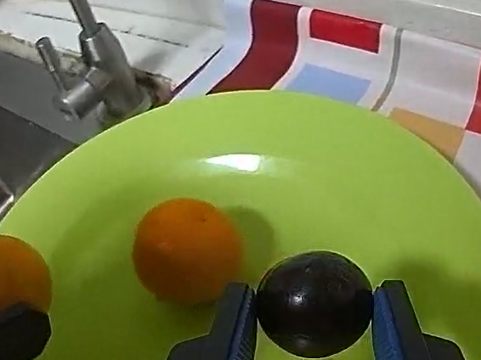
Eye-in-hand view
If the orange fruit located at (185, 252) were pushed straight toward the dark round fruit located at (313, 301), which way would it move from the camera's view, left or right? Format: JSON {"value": "right"}
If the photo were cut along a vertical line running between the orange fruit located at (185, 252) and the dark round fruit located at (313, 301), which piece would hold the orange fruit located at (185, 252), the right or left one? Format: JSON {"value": "left"}
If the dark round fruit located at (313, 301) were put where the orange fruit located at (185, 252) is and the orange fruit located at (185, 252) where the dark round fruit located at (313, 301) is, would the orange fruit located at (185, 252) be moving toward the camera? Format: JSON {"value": "yes"}
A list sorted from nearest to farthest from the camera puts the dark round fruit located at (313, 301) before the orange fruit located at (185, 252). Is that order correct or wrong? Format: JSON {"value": "correct"}
